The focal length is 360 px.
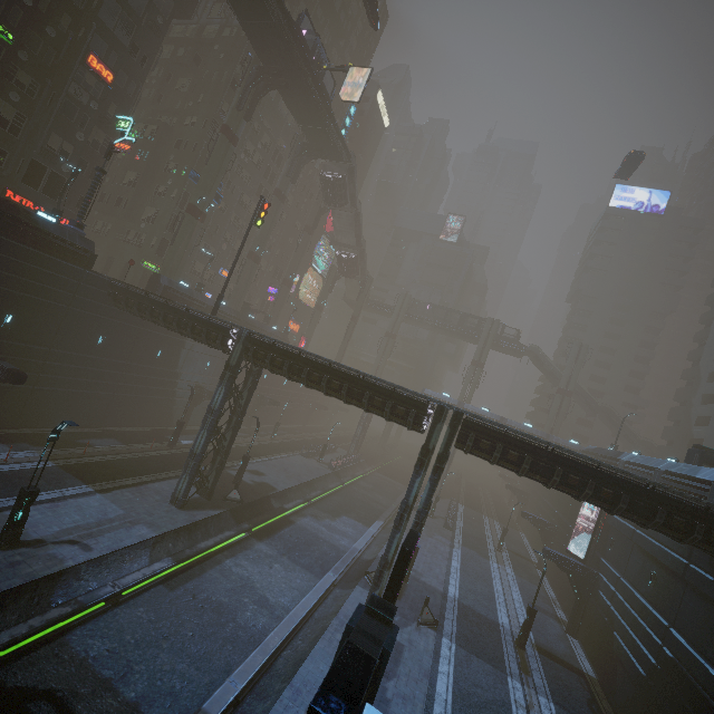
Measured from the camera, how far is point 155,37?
113 feet

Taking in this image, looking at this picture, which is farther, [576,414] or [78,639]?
[576,414]

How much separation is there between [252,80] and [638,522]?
156 feet

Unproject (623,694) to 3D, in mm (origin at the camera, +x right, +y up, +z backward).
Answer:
(14219, -18035, -19078)

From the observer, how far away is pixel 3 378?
20719 millimetres

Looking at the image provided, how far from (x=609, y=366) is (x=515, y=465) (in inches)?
2603

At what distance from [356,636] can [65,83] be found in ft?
139

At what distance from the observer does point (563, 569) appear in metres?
26.5

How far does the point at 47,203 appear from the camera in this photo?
3089 centimetres

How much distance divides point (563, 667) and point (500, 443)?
51.7ft

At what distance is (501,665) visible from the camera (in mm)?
19391

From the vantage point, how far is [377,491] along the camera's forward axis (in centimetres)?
4694

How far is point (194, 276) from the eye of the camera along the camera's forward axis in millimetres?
47656

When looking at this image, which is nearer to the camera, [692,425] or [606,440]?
[692,425]

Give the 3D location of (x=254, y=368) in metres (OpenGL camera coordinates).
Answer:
(-7.33, -0.84, -25.62)

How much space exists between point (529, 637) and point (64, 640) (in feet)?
83.6

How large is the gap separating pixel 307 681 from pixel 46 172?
39.7 meters

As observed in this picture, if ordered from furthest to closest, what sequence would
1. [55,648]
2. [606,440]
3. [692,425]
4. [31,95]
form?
[606,440]
[692,425]
[31,95]
[55,648]

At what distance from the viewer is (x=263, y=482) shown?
32.1m

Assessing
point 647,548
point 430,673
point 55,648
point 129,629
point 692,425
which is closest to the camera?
point 55,648

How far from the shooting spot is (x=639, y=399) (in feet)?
214

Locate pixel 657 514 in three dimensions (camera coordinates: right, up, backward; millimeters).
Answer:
(12606, -6619, -14969)

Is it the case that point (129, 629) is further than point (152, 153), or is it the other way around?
point (152, 153)
